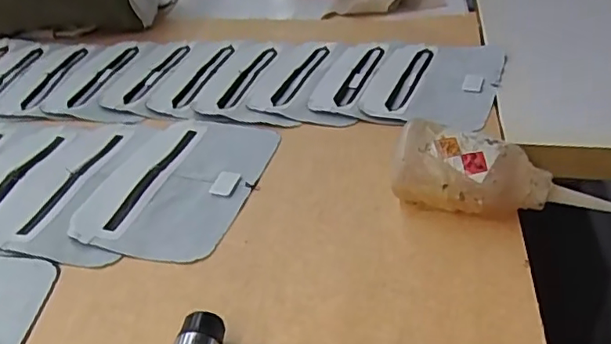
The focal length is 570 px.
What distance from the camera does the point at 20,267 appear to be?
0.426 meters

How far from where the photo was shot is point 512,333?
0.352m

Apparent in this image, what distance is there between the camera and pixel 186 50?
729 millimetres

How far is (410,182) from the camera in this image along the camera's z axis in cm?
43.0

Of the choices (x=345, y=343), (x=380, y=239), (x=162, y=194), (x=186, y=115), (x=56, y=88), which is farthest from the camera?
(x=56, y=88)

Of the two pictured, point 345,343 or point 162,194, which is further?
point 162,194

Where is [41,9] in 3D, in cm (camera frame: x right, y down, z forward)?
(-35.2, -21.7, 75.9)

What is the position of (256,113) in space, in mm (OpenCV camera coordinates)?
(-51, -61, 591)

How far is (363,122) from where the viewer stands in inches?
22.32

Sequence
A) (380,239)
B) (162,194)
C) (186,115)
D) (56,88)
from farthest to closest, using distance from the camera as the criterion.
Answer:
(56,88)
(186,115)
(162,194)
(380,239)

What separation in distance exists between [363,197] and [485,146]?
110mm

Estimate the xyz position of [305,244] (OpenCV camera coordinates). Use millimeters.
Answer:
(0, 55, 433)

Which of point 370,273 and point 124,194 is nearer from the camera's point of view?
point 370,273

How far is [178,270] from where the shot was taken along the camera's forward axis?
16.52 inches

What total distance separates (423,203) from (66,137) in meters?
0.364

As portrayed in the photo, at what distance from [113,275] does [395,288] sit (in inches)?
8.03

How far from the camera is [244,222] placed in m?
0.457

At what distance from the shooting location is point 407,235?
1.421 ft

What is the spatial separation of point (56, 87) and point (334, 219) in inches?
15.59

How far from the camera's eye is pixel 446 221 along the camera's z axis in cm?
44.0

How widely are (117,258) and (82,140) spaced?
7.37 inches

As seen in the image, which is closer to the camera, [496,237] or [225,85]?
[496,237]

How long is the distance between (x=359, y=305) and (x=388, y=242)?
0.220ft
